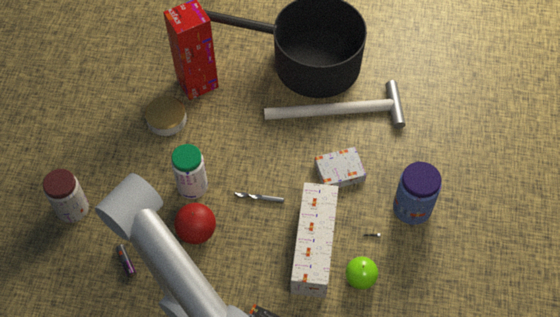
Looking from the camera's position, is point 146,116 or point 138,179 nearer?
point 138,179

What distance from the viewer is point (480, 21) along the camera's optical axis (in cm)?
174.5

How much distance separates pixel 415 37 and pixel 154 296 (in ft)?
2.734

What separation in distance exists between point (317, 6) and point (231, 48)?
218mm

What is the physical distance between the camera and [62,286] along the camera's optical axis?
4.636 feet

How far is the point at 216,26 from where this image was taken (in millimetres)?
1741

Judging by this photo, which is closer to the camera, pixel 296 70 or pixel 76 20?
pixel 296 70

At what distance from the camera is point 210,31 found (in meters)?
1.486

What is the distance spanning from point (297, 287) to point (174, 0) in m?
0.795

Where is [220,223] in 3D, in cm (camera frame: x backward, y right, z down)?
(-148.0, -11.9, 13.0)

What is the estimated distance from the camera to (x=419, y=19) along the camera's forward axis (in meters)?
1.749

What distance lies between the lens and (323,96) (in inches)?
64.15

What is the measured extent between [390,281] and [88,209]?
61.4cm

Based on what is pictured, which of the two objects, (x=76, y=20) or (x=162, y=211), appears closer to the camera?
(x=162, y=211)

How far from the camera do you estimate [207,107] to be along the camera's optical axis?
1.623 meters

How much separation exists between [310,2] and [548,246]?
718mm

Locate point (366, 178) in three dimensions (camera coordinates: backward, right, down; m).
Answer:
(-1.531, 0.177, 0.041)

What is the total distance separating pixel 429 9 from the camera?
1765mm

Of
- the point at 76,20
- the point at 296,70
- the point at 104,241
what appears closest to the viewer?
the point at 104,241

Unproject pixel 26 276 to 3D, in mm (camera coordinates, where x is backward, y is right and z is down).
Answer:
(-1424, -487, 226)

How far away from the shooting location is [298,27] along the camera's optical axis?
1.705 meters

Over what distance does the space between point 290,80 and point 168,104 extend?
267 mm

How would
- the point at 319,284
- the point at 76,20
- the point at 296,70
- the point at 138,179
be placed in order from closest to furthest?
the point at 138,179
the point at 319,284
the point at 296,70
the point at 76,20
